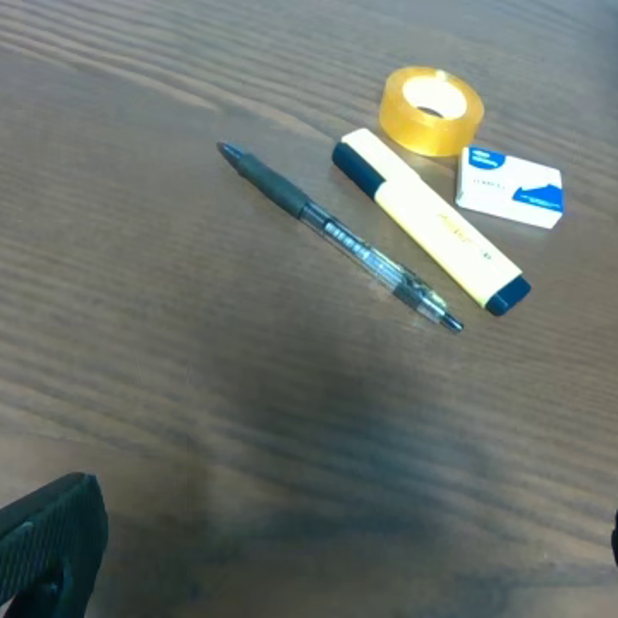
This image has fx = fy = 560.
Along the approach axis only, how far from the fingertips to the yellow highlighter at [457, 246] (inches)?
Close to 6.7 inches.
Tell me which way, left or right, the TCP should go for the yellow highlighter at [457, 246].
It's right for the yellow highlighter at [457, 246].
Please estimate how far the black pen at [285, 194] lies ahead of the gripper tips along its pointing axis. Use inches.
About 7.1 inches, forward only.
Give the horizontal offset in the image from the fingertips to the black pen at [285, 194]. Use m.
Close to 0.032 metres left.
